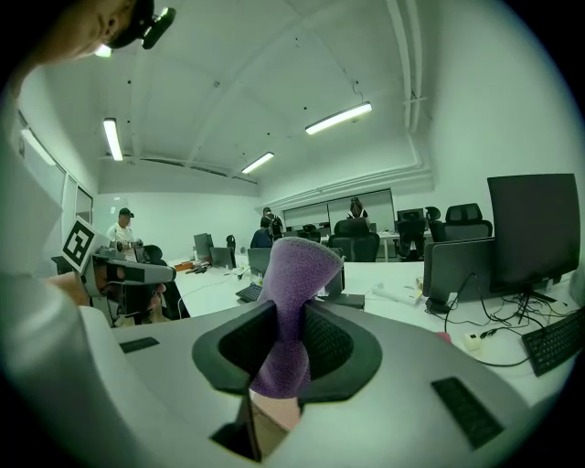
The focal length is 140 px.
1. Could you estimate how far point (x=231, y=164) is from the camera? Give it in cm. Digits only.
395.0
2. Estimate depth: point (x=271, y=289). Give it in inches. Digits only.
4.0
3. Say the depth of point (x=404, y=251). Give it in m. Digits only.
2.085
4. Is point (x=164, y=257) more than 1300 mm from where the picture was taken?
Yes
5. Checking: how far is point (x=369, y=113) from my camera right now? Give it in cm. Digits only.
208.6
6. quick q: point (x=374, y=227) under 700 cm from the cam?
Yes
